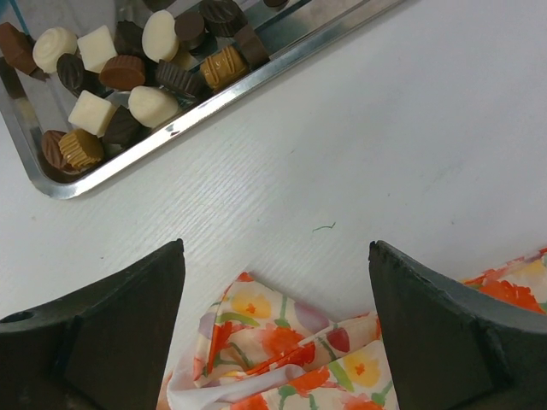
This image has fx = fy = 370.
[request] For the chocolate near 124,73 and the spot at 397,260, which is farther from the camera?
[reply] The chocolate near 124,73, I'd say.
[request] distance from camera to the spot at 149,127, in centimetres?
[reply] Estimated at 27.9 centimetres.
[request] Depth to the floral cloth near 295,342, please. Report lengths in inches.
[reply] Estimated at 9.4 inches.
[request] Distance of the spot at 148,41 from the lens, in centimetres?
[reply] Looks like 27.4 centimetres.
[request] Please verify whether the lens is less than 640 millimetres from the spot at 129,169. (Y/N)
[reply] Y.
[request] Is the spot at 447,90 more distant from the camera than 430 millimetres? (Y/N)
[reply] N.
